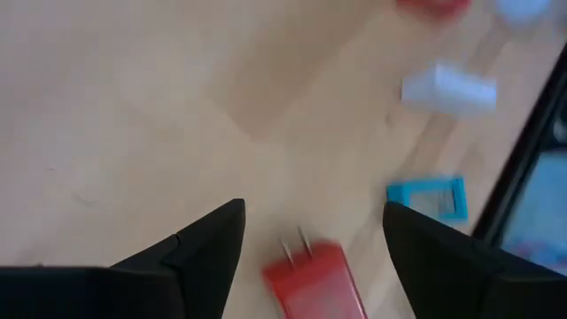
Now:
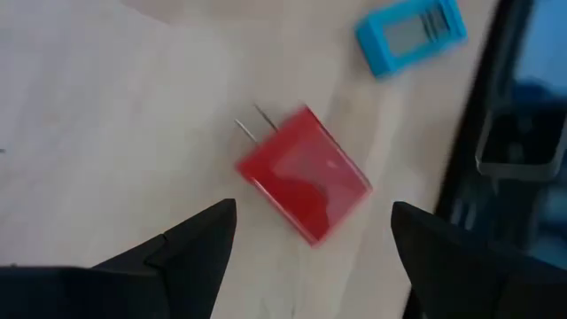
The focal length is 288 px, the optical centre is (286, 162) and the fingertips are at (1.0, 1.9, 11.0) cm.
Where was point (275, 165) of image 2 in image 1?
[300, 289]
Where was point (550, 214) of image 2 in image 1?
out of view
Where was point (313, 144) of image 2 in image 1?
[336, 283]
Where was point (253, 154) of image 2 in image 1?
[283, 269]
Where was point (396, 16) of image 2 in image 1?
[421, 189]
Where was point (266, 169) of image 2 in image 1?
[289, 288]
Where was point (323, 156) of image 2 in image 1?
[341, 297]
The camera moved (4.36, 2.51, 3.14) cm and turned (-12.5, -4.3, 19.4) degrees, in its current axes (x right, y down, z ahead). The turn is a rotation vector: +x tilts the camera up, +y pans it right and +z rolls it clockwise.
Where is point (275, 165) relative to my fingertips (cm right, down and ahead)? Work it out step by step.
In image 1: (300, 289)
Lens distortion: small
Without the rotation = (300, 289) rotated by (12.5, 4.3, -19.4) degrees = (349, 207)
Shift in x = 349 - 275 = 74 px
Pixels from centre = 349 - 286 = 63 px
Depth = (focal length * move right - pixels from centre * move ahead) / shift = (288 * 4.36 - 63 * 3.14) / 74 = (1255.68 - 197.82) / 74 = 1057.86 / 74 = 14.3 cm
Right of the camera = (x - centre x) * depth / focal length = (275 - 286) * 14.3 / 288 = -0.5 cm
Down from the camera = (y - centre y) * depth / focal length = (165 - 162) * 14.3 / 288 = 0.1 cm
From the fingertips = (right, down, depth) - fingertips = (-0.5, 0.1, 14.3) - (1.0, 1.9, 11.0) = (-1.5, -1.8, 3.3) cm
Between the fingers? no
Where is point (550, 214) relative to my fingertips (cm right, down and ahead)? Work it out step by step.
In image 1: out of view, so can't triangulate
Depth by eye: about 15.2 cm
Right of the camera: about 14.2 cm
Down from the camera: about 2.8 cm
From the fingertips = (right, down, depth) - fingertips = (14.2, 2.8, 15.2) - (1.0, 1.9, 11.0) = (13.2, 0.9, 4.2) cm
Between the fingers? no
